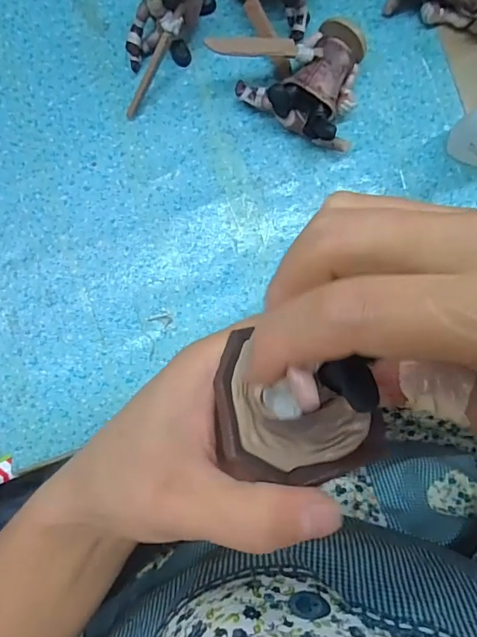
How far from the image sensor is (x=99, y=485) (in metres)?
0.167

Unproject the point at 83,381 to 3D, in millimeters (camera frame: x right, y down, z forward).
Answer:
(-85, 35, 251)

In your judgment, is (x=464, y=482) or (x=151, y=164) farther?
(x=464, y=482)

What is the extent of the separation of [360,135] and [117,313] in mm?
168

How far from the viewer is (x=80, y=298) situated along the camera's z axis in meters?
0.250

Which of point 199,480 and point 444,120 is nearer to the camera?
point 199,480

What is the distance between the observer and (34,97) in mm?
250

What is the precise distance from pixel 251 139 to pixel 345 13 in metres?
0.088

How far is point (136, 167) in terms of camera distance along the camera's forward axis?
25.1 cm

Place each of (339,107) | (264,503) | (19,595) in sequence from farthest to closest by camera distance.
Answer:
(339,107)
(19,595)
(264,503)

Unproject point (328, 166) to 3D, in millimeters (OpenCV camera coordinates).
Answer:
(50, -85, 252)

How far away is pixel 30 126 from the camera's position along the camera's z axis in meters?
0.250

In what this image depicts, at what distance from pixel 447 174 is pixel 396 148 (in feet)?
0.105

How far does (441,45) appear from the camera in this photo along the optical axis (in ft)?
0.832

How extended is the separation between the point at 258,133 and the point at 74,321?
0.146 meters

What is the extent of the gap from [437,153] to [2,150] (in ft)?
0.790

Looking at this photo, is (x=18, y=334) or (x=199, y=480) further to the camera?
(x=18, y=334)

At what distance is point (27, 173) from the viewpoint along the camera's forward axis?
250mm

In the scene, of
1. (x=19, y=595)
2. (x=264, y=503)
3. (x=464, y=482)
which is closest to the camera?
(x=264, y=503)

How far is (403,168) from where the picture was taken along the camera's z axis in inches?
9.96

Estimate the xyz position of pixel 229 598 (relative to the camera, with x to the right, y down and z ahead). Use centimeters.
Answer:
(-0.4, 11.5, 18.7)

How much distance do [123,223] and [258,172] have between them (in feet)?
0.263

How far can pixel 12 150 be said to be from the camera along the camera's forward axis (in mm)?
249
